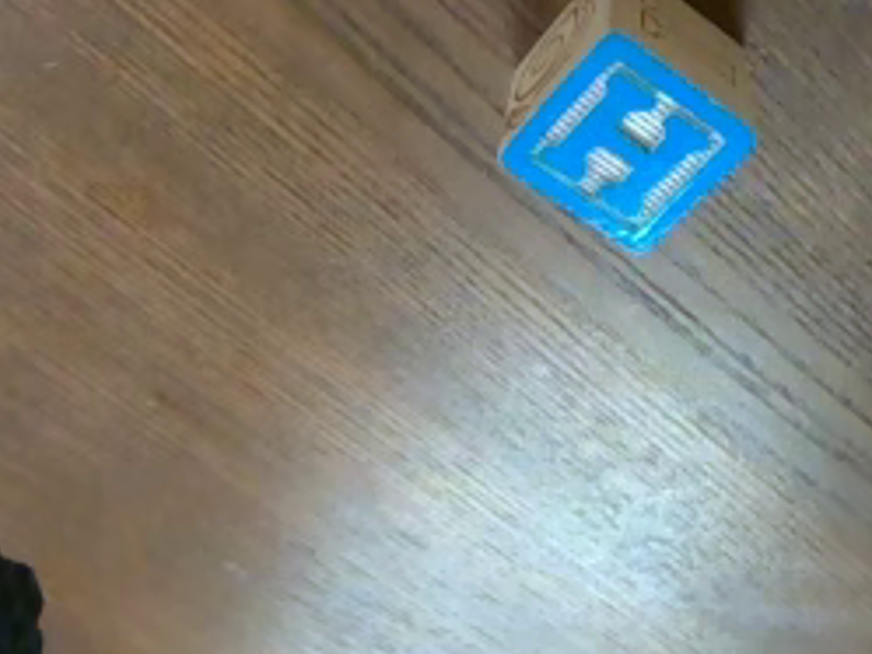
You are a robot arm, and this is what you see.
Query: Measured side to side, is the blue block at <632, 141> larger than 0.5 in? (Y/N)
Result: Y
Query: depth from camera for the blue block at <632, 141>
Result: 175 mm
